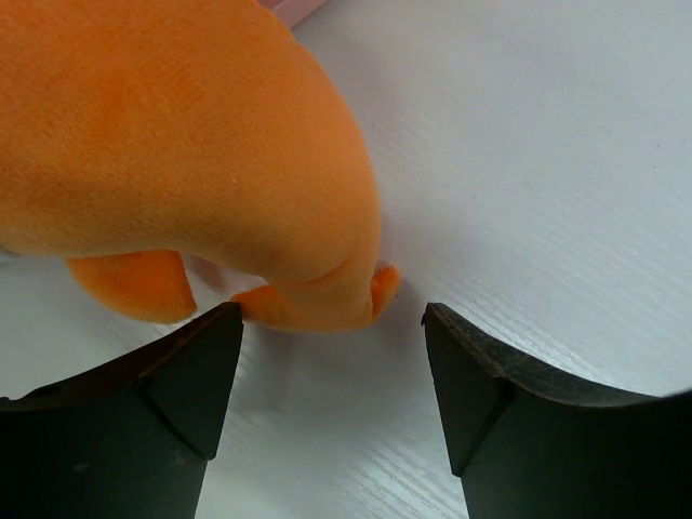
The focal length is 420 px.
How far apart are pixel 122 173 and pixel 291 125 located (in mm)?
37

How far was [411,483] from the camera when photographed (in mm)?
163

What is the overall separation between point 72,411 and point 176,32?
0.242 ft

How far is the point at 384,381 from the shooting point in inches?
6.40

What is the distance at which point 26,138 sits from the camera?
79 mm

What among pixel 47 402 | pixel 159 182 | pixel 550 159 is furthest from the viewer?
pixel 550 159

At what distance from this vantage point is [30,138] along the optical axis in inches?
3.11

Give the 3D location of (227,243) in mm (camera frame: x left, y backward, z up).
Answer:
(28, -99, 5)

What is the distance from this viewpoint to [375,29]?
0.16 m

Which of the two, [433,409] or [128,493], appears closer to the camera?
[128,493]

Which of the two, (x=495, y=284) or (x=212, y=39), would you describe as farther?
(x=495, y=284)

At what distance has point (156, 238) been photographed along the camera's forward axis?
9.6 centimetres

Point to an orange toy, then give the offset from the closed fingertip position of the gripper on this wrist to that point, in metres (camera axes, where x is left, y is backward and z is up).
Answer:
[184,141], offset (0.029, 0.062, 0.042)

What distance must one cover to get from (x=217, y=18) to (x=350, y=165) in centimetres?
4.3

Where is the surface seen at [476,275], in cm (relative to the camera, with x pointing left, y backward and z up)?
(-4.8, -16.1, -0.4)

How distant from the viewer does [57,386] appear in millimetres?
79

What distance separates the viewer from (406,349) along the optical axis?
0.532ft

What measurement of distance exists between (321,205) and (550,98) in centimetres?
11.3
